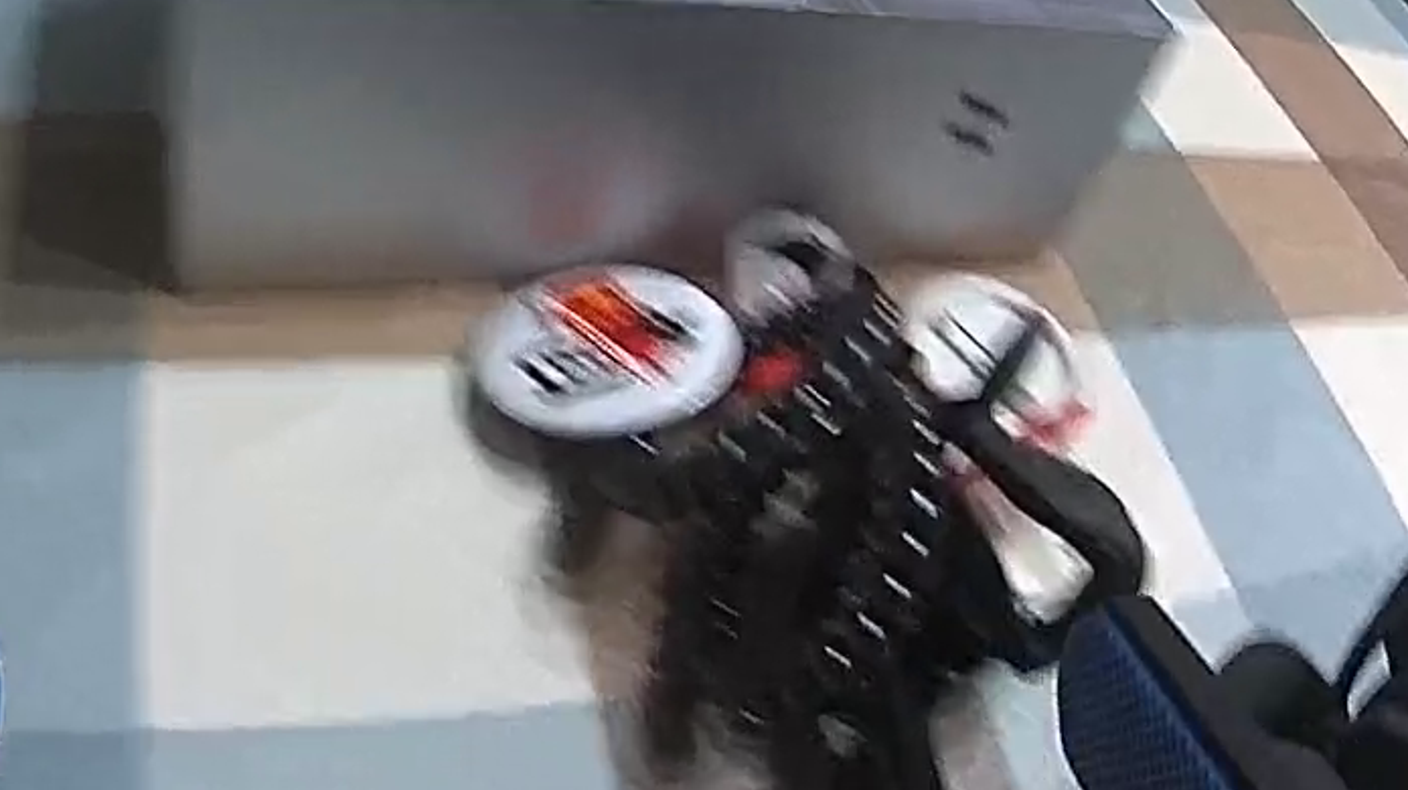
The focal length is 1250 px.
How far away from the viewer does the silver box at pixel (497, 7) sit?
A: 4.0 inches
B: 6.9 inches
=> B
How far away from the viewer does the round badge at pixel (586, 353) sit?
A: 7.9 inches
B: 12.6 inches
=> A
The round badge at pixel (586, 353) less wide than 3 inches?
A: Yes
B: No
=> A
